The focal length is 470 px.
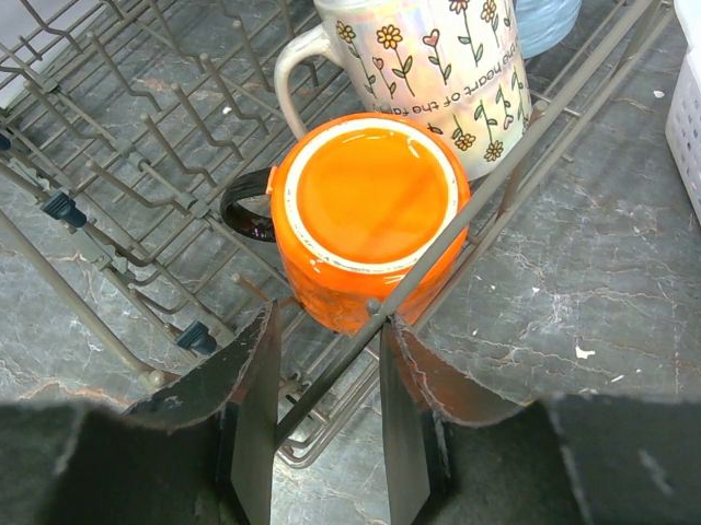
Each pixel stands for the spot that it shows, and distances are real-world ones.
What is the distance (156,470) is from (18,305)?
372 millimetres

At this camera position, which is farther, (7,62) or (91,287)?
(7,62)

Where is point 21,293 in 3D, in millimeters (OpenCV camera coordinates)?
(-247, 23, 345)

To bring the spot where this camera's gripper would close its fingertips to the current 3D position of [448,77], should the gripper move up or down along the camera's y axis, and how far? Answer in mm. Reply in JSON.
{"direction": "up", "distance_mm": 104}

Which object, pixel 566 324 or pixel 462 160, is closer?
pixel 462 160

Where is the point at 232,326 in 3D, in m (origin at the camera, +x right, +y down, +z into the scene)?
(-0.079, 0.043, 0.315)

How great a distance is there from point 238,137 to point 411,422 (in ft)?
1.120

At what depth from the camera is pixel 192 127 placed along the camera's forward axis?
0.381 meters

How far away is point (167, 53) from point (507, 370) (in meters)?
0.387

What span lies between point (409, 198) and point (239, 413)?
137 millimetres

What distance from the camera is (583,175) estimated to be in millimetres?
327

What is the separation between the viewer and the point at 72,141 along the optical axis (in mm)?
393

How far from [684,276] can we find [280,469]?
0.894 ft

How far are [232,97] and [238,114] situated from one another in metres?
0.019

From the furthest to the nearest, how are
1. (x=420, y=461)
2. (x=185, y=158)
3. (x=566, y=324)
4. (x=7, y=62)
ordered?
(x=7, y=62), (x=185, y=158), (x=566, y=324), (x=420, y=461)

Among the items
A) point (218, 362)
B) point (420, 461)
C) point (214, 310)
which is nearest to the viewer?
point (420, 461)

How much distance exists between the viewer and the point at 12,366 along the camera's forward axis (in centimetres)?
32.4

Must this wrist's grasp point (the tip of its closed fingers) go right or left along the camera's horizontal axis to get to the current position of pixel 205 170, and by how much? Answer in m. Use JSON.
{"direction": "left", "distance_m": 0.105}

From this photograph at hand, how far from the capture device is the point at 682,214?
1.014ft

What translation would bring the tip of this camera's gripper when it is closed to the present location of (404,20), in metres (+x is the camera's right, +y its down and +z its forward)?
(0.030, -0.123, 0.056)

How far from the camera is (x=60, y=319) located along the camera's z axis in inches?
13.10

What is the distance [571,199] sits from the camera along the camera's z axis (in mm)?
322

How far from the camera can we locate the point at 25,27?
0.436 m

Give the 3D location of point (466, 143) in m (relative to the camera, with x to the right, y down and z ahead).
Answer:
(0.060, -0.062, 0.250)

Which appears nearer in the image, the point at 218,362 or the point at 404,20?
the point at 218,362

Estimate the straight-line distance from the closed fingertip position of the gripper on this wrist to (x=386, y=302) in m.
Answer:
0.019

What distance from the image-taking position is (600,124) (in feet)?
1.113
